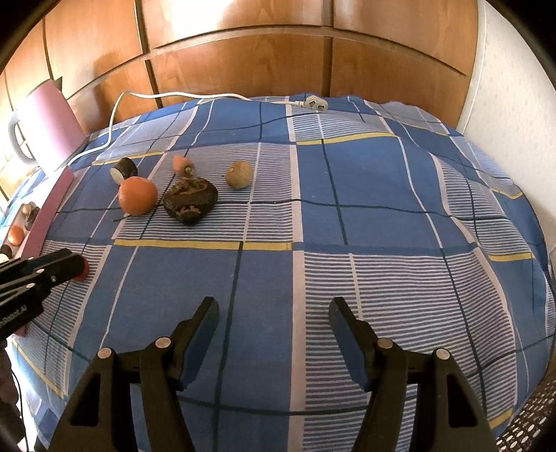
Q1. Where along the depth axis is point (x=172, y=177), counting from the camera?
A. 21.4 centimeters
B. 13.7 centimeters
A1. A

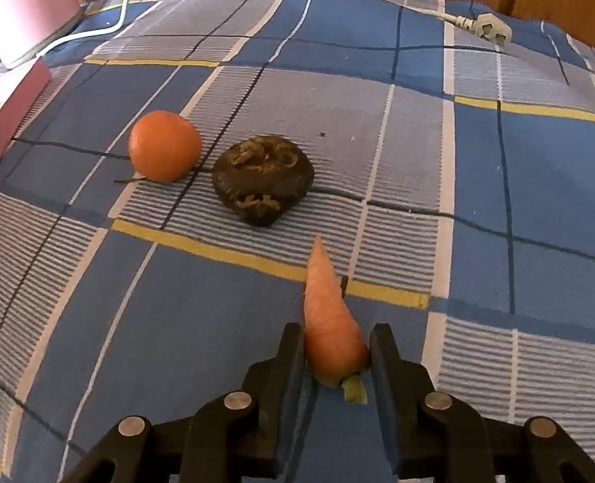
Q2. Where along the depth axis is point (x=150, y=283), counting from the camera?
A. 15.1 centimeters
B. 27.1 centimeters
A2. A

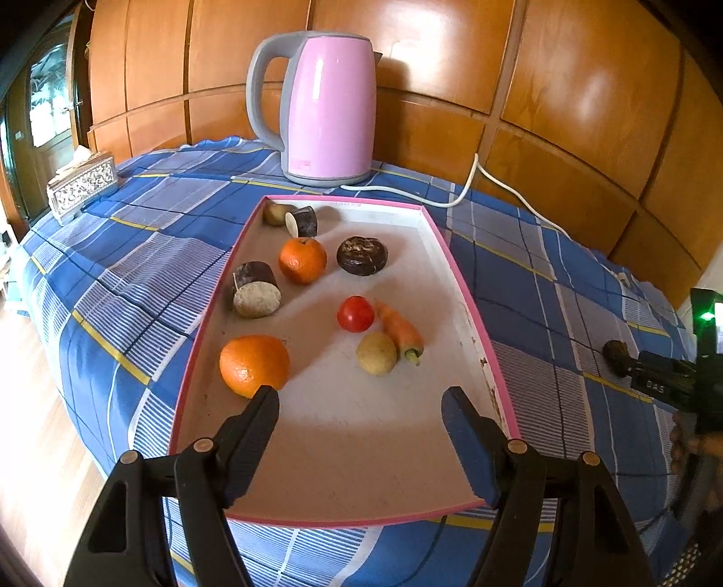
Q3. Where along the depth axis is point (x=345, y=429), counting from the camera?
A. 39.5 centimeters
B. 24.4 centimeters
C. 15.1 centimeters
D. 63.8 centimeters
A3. C

